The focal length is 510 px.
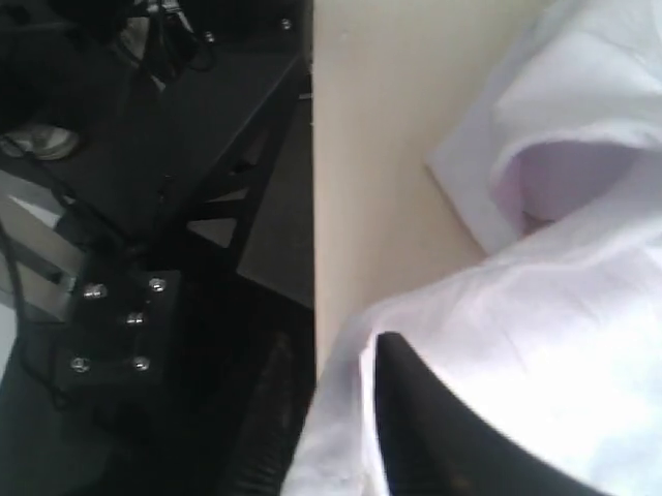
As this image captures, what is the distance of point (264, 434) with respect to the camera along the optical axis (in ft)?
0.28

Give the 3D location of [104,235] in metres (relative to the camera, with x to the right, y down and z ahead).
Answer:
(-0.213, 0.006, 0.486)

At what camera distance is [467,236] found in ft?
1.10

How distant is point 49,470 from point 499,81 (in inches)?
17.62

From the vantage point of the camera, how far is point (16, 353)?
45.9 centimetres

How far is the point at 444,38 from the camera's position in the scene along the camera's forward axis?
0.44 meters

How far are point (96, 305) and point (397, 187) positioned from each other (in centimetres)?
21.0

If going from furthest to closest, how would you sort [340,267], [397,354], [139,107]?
1. [139,107]
2. [340,267]
3. [397,354]

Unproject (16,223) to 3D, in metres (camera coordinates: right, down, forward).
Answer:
(-0.148, -0.002, 0.243)

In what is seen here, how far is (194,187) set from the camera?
1.586 feet

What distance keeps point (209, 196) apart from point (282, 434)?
0.42 m

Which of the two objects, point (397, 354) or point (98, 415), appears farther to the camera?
point (98, 415)

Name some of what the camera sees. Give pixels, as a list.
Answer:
- white T-shirt (580, 340)

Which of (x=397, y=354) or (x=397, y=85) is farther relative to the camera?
(x=397, y=85)

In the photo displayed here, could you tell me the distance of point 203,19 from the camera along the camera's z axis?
1.626 ft

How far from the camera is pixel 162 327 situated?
0.32 meters

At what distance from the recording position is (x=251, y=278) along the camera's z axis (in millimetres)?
521

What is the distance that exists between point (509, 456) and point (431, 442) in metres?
0.01
